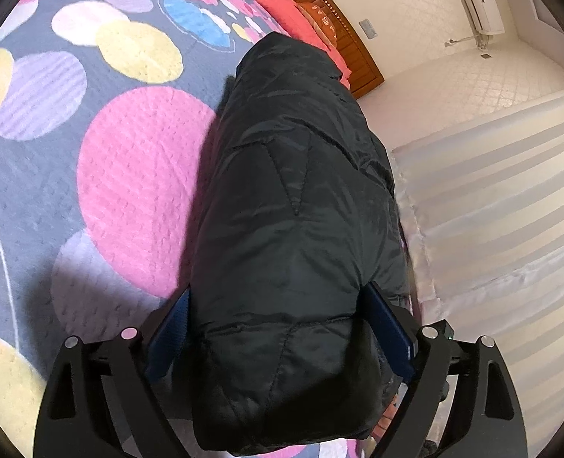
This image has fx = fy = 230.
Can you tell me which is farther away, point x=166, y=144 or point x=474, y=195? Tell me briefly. That's point x=474, y=195.
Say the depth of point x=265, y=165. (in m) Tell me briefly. Close to 0.111 meters.
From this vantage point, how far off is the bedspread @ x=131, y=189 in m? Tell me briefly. It's roughly 0.111 meters from the lens.
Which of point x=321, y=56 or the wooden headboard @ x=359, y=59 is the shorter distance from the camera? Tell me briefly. Point x=321, y=56 is the nearer one.
